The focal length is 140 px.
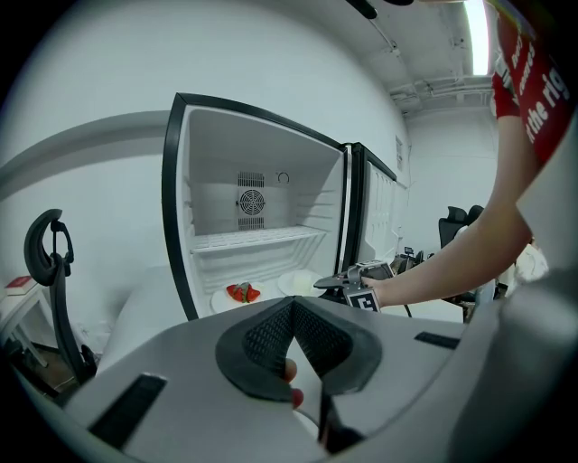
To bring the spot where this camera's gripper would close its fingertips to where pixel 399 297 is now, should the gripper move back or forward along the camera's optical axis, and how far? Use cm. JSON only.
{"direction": "forward", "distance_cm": 9.1}

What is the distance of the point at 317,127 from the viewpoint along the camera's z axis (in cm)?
75.8

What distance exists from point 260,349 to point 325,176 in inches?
16.71

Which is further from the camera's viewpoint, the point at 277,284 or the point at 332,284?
the point at 277,284

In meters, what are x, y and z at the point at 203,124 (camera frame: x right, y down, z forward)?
(-0.152, -0.186, 0.178)

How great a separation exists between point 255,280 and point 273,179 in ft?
1.155

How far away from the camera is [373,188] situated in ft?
1.330

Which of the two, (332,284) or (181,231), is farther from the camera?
(332,284)

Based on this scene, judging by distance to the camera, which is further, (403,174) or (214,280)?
(403,174)

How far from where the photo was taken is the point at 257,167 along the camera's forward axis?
422 mm

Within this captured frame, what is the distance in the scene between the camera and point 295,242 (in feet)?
1.805

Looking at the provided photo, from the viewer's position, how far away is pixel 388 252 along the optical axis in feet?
1.736

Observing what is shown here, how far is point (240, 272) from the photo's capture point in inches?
17.78

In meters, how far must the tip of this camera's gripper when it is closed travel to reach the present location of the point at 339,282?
0.244

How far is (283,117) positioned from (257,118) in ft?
0.186

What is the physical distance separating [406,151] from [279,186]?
3.129m

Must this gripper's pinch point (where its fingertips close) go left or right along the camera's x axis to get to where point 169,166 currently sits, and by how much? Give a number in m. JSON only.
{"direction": "left", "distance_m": 0.178}

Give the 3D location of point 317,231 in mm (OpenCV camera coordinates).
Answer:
(84, 1, 424)

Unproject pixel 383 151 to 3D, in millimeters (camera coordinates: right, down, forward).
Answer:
(1131, -971, 1342)

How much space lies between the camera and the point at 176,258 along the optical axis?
0.170 m

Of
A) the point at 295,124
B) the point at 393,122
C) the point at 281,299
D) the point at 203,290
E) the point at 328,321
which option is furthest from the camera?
the point at 393,122

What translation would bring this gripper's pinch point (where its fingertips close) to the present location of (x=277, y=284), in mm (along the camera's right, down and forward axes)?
(-49, 117, 306)

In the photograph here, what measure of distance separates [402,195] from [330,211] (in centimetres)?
260.8

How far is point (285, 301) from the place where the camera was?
9.8cm

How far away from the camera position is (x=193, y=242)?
0.251 m

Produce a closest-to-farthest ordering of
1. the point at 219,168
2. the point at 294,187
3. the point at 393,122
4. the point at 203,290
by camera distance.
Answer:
1. the point at 203,290
2. the point at 219,168
3. the point at 294,187
4. the point at 393,122

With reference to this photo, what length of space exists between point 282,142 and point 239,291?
0.377 meters
